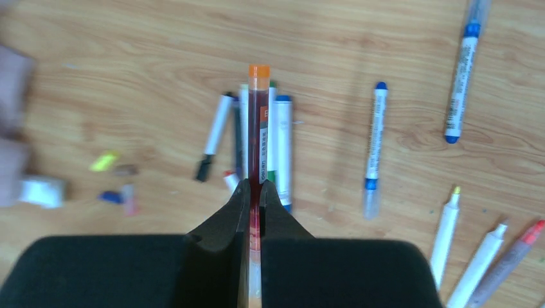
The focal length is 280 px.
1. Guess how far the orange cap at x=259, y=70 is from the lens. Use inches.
4.7 inches
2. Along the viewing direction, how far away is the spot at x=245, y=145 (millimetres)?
295 millimetres
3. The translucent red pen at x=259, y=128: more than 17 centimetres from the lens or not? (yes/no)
No
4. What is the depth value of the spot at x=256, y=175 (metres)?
0.131 metres
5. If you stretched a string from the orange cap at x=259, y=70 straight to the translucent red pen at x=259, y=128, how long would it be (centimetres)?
2.5 centimetres
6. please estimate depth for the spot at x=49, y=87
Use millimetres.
351 millimetres
